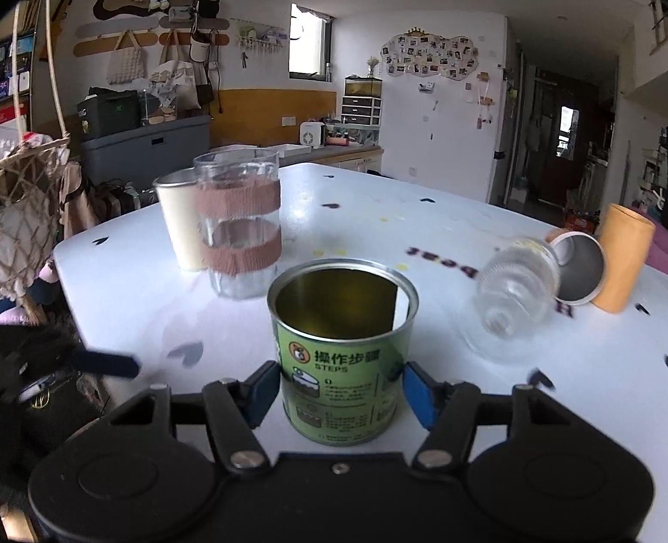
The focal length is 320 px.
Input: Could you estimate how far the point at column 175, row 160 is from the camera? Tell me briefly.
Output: I'd estimate 1.56 m.
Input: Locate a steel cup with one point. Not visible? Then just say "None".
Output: column 578, row 272
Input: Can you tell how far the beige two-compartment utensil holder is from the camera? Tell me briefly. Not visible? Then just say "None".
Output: None
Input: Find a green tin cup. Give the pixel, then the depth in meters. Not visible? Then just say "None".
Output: column 342, row 360, 0.11 m
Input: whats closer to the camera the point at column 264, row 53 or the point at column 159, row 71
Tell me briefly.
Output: The point at column 159, row 71 is closer.
